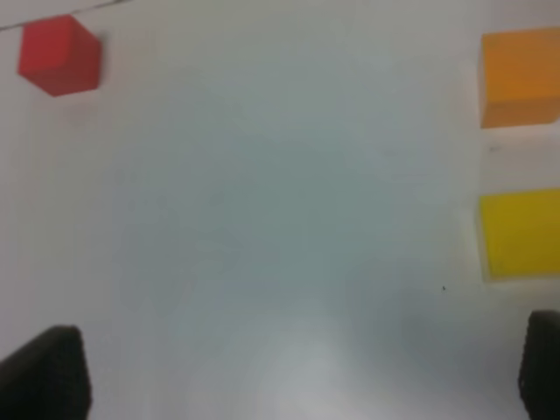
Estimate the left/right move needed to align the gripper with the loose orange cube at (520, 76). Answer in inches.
5 right
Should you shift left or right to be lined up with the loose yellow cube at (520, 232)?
right
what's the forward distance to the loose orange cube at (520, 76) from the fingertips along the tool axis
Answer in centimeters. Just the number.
19
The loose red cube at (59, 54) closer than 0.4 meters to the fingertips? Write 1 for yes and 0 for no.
1
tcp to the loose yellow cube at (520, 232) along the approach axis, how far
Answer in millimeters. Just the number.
138
